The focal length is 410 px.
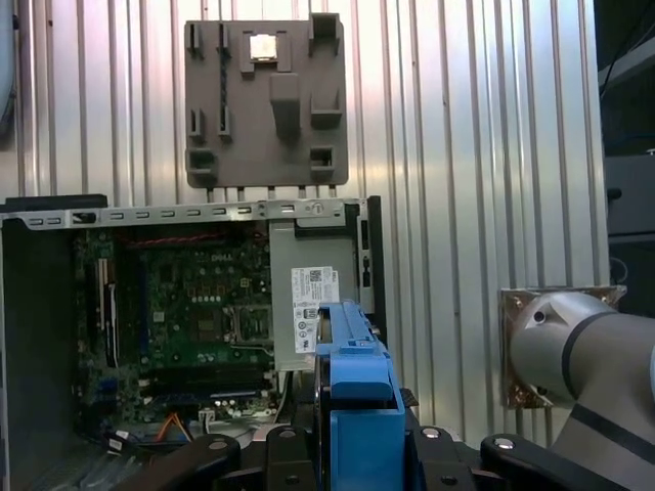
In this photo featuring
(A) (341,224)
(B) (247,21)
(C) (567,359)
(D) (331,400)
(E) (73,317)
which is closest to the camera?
(D) (331,400)

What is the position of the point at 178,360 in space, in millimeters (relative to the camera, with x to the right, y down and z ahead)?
(-183, 135, 501)

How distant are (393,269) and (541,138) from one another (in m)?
0.273

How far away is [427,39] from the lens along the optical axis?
548 mm

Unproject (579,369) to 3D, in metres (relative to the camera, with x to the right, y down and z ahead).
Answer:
(0.268, 0.125, 0.424)

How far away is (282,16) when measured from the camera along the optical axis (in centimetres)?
53.7

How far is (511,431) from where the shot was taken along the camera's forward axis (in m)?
0.542

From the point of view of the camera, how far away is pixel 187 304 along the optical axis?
0.503 m

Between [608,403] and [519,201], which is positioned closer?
[608,403]

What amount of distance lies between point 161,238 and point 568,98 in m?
0.556

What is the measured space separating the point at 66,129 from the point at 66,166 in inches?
1.89

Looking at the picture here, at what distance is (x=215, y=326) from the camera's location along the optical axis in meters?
0.504

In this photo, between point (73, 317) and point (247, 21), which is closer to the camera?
point (73, 317)

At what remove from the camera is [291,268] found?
37.2cm

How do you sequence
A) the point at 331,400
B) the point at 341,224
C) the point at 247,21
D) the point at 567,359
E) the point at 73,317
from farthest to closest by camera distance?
the point at 247,21
the point at 73,317
the point at 567,359
the point at 341,224
the point at 331,400

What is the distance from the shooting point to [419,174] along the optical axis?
0.545 m

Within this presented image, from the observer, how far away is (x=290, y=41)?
524mm

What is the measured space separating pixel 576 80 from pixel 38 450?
785mm

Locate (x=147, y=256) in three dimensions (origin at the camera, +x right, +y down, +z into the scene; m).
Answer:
(-0.221, 0.006, 0.503)

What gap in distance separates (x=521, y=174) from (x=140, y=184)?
506 mm

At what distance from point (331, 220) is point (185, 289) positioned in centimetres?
24.0

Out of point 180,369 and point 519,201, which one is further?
point 519,201

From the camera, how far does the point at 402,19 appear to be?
54.8cm
